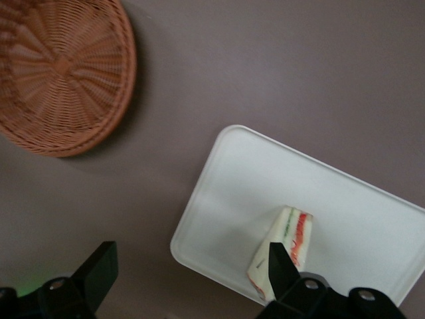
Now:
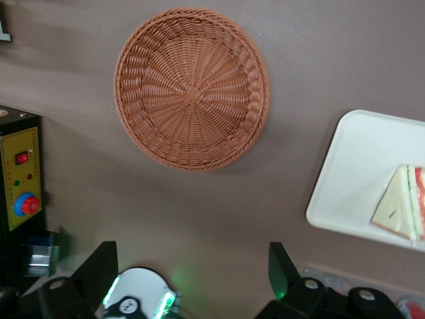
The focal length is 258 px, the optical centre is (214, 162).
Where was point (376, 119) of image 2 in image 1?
[262, 143]
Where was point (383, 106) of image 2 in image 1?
[271, 128]
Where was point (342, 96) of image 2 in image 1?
[228, 107]
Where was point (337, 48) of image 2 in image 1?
[227, 51]
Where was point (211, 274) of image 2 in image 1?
hidden
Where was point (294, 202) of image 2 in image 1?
[161, 226]
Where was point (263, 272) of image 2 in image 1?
[114, 314]
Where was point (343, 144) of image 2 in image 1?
[223, 165]
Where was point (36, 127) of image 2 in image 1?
out of view
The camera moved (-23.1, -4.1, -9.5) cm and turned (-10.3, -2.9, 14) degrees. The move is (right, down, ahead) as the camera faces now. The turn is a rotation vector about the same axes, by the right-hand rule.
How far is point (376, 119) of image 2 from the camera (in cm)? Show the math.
In image 1: (262, 143)
Lens distortion: small
With the camera's turn undone = (262, 143) rotated by (10.3, 2.9, -14) degrees = (265, 82)
Disparity in x = 265 - 376 = -111 px
Pixels from centre = 265 - 214 = 51 px
Depth = (focal length * move right - pixels from centre * move ahead) / disparity = (258 * (-23.1) - 51 * (-9.5)) / (-111) = (-5959.8 - (-484.5)) / (-111) = -5475.3 / (-111) = 49.3 cm
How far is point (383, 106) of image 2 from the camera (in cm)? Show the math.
In image 1: (271, 128)
Lens distortion: small
With the camera's turn undone = (271, 128) rotated by (10.3, 2.9, -14) degrees = (271, 63)
Disparity in x = 271 - 383 = -112 px
Pixels from centre = 271 - 214 = 57 px
Depth = (focal length * move right - pixels from centre * move ahead) / disparity = (258 * (-23.1) - 57 * (-9.5)) / (-112) = (-5959.8 - (-541.5)) / (-112) = -5418.3 / (-112) = 48.4 cm
